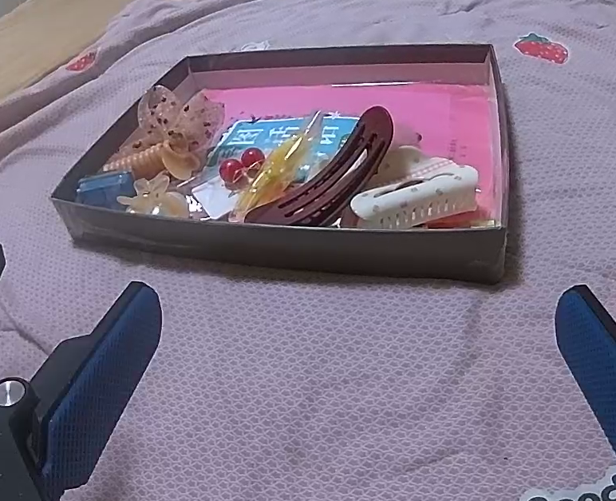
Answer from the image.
Input: Answer this for the image: pixel x=407, y=122 closer to the camera than pixel x=565, y=450? True or false?
Output: False
Input: I want to know how far pixel x=203, y=364 is from the camera.
Output: 24.4 cm
Input: How far from the camera would you say pixel x=390, y=325 is?
Output: 24.2 cm
Input: Order pixel x=5, y=339 and pixel x=134, y=475 by distance to the camera: which is closest?
Output: Pixel x=134, y=475
